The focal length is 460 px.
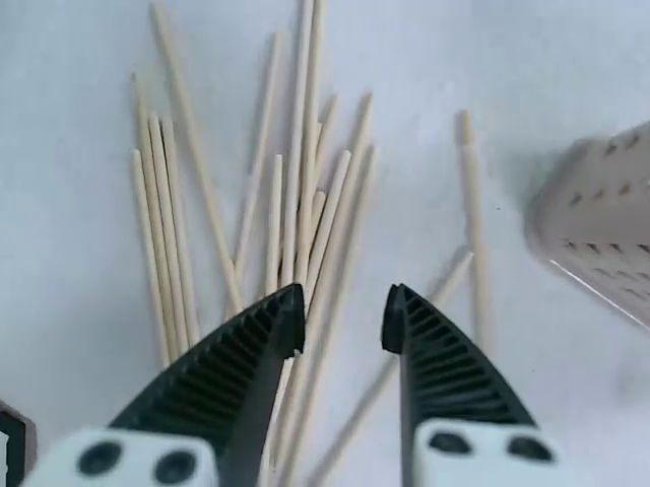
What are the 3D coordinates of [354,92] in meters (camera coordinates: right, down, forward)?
(0.011, -0.078, 0.237)

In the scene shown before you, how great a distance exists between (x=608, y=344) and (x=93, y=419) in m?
0.258

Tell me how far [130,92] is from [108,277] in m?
0.095

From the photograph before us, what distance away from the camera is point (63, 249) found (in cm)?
23.0

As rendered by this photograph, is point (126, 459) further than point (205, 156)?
No

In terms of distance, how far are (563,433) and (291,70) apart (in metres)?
0.229

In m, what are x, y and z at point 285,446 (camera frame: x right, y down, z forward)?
(-0.024, 0.100, 0.227)

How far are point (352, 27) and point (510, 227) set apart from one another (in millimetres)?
131

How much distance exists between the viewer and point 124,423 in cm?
8.2

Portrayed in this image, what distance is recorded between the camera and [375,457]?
0.749 ft

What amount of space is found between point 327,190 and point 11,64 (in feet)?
0.575

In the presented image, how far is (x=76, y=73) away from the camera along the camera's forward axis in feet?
0.770

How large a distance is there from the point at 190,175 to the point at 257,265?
57mm

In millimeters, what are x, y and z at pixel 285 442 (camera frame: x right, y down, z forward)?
(-24, 98, 227)

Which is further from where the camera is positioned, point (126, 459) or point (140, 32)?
point (140, 32)

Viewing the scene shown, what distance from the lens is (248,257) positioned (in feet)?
0.755

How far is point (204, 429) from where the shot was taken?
8.3 centimetres

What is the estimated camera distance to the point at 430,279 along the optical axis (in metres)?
0.232

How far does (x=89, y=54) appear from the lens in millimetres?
236

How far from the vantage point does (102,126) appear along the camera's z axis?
0.233m

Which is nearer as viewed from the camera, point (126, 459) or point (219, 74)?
point (126, 459)
